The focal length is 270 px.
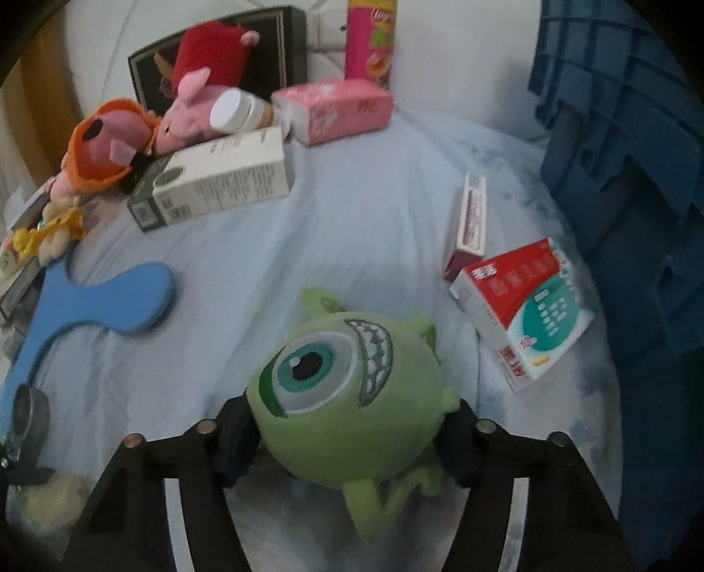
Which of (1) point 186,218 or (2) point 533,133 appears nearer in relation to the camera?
(1) point 186,218

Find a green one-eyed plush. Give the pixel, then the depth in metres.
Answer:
(347, 387), 0.070 metres

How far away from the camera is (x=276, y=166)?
179 mm

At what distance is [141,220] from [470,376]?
10.37 inches

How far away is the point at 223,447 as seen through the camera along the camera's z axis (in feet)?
0.223

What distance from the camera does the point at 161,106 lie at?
0.275 meters

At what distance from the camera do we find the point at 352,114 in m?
0.240

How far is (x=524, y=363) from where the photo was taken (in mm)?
108

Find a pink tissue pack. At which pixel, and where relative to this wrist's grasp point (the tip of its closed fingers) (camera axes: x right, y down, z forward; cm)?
[339,110], offset (-0.9, -23.0, 9.9)

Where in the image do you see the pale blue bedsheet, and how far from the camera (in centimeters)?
(352, 229), 18.0 centimeters

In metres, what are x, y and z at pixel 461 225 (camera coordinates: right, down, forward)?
(0.070, -0.046, 0.151)

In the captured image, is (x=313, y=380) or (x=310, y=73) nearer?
(x=313, y=380)

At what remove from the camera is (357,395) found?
0.068 metres

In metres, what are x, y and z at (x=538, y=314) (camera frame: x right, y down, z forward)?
(0.105, 0.008, 0.121)

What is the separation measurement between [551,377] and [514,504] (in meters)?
0.076

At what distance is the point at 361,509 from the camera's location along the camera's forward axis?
6.1cm

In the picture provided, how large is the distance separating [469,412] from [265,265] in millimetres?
136

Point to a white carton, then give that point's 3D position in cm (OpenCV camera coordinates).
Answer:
(220, 181), at (-9.5, -8.9, 17.4)

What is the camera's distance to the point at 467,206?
6.41 inches

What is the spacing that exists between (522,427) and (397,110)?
1.389 feet

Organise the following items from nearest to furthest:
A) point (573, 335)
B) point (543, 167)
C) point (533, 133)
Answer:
point (573, 335) < point (543, 167) < point (533, 133)
